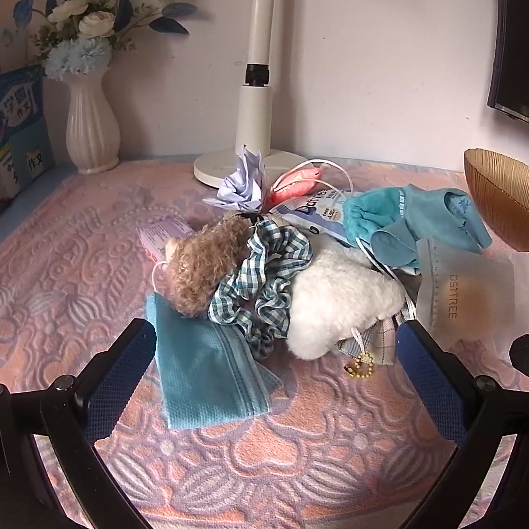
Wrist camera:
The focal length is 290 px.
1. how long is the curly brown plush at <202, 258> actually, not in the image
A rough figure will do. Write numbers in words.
six centimetres
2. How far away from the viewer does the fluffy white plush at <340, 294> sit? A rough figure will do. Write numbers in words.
fifteen centimetres
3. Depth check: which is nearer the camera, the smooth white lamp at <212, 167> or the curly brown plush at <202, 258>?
the curly brown plush
